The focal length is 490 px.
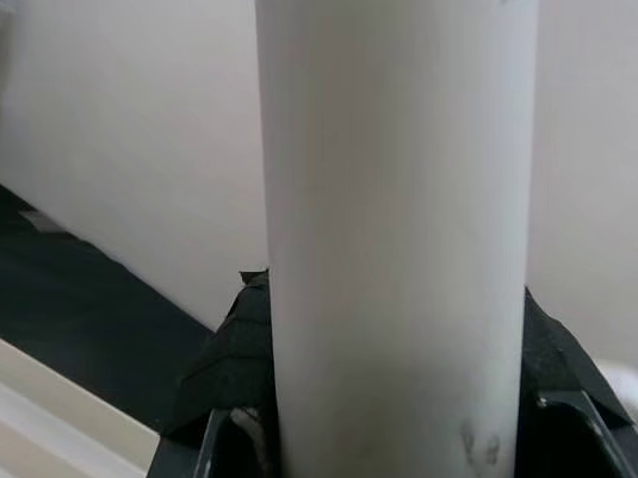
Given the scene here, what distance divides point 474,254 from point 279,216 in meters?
0.024

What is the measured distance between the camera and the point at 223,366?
2.58 inches

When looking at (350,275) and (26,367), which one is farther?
(26,367)

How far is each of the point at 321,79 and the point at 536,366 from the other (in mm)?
46

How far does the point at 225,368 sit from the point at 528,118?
0.050 meters

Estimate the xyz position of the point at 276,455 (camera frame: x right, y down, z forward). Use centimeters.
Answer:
(-0.5, 2.8, 6.3)

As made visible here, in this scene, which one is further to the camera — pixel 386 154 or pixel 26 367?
pixel 26 367

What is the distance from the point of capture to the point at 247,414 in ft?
0.194

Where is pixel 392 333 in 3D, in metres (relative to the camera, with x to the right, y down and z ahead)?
(0.008, 0.011, 0.055)

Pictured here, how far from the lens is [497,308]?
2.25 inches

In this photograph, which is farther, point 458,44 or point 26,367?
point 26,367

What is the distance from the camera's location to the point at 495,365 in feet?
0.190

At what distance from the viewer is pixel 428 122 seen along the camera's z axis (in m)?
0.055

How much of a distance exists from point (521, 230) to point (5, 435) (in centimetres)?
34.8

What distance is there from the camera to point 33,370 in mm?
344

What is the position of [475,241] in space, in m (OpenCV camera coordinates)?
(0.018, 0.000, 0.055)

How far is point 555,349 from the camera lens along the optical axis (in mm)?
67

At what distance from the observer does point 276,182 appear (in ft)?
0.200

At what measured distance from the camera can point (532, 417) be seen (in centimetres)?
6.1
